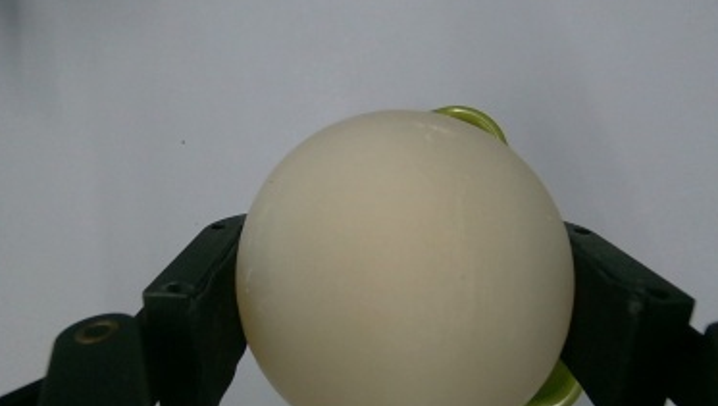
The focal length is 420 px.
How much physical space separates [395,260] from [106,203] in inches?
7.95

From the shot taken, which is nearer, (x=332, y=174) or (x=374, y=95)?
(x=332, y=174)

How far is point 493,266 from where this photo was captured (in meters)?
0.070

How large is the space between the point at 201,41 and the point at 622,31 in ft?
0.773

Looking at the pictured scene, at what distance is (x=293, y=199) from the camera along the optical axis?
0.076m

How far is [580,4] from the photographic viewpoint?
237 mm

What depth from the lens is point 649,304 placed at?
0.065 metres

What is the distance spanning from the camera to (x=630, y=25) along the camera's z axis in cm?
23.3

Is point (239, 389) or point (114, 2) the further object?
point (114, 2)

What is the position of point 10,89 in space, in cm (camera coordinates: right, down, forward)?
(-20.0, -6.5, 23.6)

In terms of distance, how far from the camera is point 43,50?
24.2cm

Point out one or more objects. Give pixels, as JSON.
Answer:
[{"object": "green soap dish", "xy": [468, 120]}]

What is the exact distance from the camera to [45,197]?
21.8 cm

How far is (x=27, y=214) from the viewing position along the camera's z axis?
0.709ft

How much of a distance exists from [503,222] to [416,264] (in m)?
0.017

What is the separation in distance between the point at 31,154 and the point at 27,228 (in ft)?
0.136

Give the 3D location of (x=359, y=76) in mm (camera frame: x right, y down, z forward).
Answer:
(0, -70, 230)

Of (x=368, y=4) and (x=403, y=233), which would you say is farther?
(x=368, y=4)
